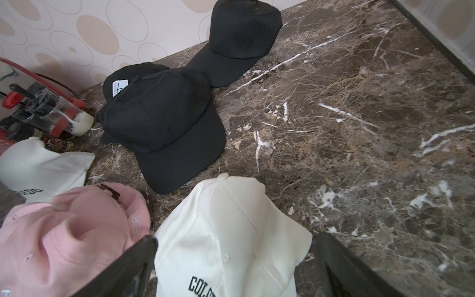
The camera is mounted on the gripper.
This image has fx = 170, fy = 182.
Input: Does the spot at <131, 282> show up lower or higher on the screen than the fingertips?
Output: lower
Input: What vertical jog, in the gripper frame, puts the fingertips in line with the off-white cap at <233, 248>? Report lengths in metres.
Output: 0.058 metres down
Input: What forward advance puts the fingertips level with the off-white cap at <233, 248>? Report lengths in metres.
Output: approx. 0.036 metres
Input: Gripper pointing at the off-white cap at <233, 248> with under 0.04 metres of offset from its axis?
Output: no
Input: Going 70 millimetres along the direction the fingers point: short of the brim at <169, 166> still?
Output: yes
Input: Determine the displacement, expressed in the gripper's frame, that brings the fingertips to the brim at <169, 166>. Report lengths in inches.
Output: 4.7 inches to the left / 2.7 inches down / 7.2 inches forward
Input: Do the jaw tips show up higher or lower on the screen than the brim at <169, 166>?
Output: lower
